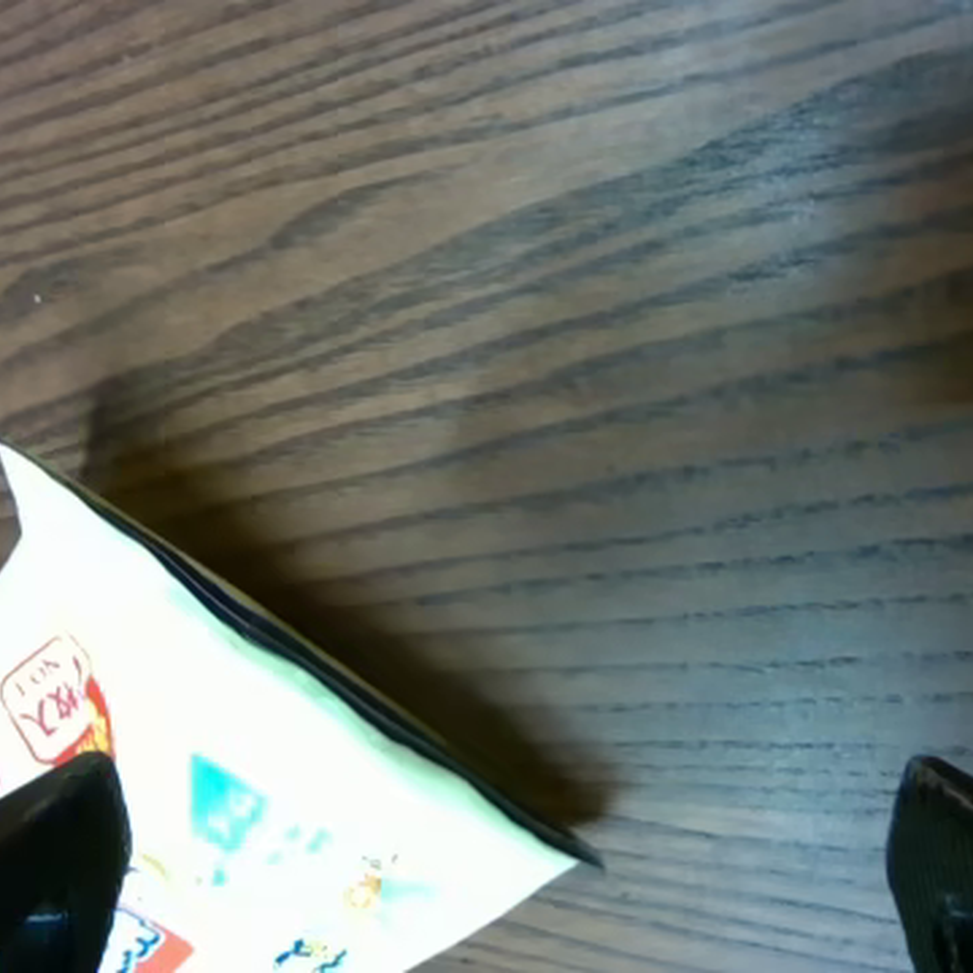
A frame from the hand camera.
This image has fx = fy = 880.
Operator question: how far should I jog the arm left/right and up/down to center on the packet?
0.03 m left, 0.07 m down

How far to go forward till I'm level with the packet?
0.05 m

